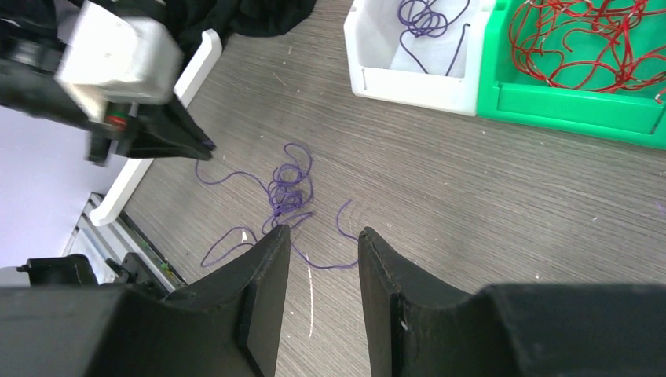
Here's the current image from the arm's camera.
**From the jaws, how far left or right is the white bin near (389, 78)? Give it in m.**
right 0.058

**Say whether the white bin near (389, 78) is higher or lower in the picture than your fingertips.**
higher

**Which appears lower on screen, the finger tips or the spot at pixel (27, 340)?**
the spot at pixel (27, 340)

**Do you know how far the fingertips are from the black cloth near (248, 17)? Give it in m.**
0.422

